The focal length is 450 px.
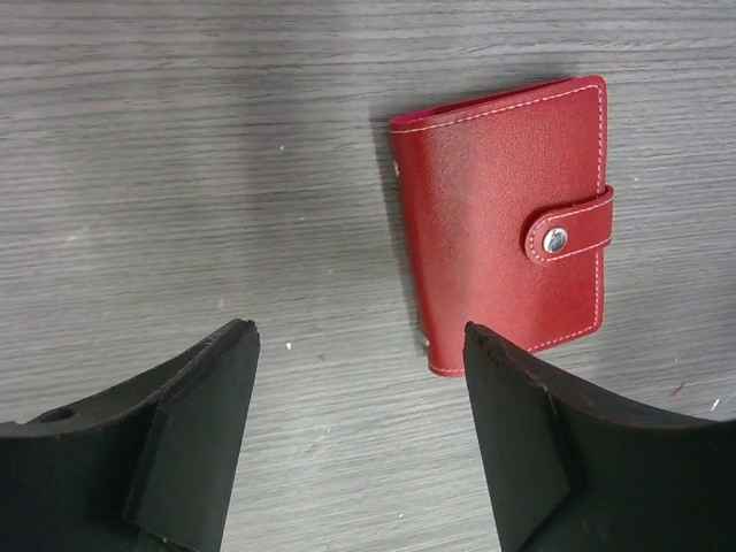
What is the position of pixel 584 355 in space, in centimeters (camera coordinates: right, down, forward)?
(10.6, 3.8, 22.2)

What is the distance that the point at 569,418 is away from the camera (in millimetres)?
73

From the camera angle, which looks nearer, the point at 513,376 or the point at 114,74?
the point at 513,376

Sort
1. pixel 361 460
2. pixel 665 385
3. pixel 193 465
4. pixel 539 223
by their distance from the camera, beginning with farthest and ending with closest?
pixel 665 385 > pixel 361 460 > pixel 539 223 > pixel 193 465

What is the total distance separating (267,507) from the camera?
0.217m

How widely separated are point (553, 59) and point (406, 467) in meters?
0.191

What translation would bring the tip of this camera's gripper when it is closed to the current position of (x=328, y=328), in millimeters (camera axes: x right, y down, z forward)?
(-13, 2, 35)

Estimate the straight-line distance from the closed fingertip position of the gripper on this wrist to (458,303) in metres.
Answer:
0.044

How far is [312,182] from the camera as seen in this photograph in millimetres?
159

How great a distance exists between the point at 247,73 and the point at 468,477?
0.217 metres

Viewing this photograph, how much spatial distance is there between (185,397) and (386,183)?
10.5 centimetres

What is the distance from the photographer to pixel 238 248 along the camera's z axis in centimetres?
16.3

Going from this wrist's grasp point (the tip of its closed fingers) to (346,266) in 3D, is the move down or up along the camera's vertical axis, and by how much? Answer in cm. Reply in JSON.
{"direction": "up", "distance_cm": 2.3}

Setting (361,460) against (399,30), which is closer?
(399,30)

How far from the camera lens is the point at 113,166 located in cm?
14.3

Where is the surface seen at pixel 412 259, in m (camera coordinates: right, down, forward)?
(0.016, -0.007, 0.169)

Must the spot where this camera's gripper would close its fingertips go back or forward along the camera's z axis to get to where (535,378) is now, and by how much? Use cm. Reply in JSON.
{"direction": "back", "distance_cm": 5.5}

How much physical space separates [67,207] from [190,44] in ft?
0.216

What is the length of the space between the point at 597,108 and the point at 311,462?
18.8 centimetres

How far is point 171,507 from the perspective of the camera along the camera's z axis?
0.273 feet

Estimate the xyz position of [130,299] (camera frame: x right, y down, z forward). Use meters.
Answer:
(-0.086, 0.008, 0.162)

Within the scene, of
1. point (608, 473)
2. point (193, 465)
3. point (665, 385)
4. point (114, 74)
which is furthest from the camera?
point (665, 385)

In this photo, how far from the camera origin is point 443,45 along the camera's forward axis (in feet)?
0.493

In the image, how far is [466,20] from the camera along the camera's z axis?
14.9 cm

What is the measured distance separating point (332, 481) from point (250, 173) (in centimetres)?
15.1

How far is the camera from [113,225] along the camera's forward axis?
0.151 meters

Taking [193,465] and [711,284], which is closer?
[193,465]
